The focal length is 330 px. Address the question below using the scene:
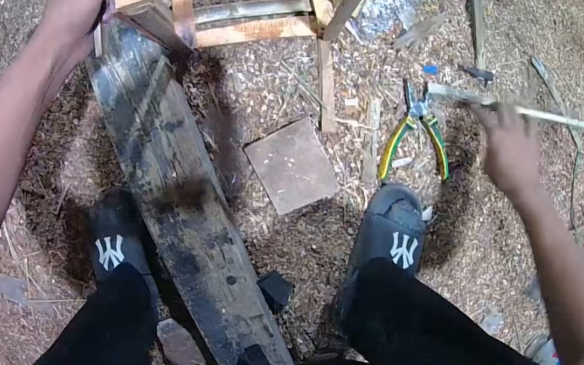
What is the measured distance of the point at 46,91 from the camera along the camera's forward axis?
0.22m

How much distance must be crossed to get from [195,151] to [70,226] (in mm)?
286

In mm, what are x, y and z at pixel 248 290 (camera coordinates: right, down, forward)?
(-64, 163, 478)

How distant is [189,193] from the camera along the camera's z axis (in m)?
0.44

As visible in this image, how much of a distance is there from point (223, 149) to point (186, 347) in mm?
357

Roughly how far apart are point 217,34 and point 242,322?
44.9cm

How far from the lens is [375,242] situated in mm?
517

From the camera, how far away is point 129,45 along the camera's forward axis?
0.39 m

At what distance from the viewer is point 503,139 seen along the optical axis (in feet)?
1.29

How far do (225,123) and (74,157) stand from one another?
0.27 meters

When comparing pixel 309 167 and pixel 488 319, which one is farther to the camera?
pixel 488 319

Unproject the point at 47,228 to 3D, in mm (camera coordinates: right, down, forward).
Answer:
(-443, 74, 479)

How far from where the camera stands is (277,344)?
50.2 cm

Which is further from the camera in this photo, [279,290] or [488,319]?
[488,319]

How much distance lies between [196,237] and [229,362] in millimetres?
236

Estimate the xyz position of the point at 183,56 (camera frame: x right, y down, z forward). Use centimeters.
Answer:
(-15.7, -19.2, 45.0)

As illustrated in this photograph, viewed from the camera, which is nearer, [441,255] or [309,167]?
[309,167]

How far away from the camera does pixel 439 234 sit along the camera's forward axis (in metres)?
0.58

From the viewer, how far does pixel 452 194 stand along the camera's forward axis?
0.56m

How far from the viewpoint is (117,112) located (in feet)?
1.33

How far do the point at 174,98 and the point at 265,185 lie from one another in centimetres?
18.6
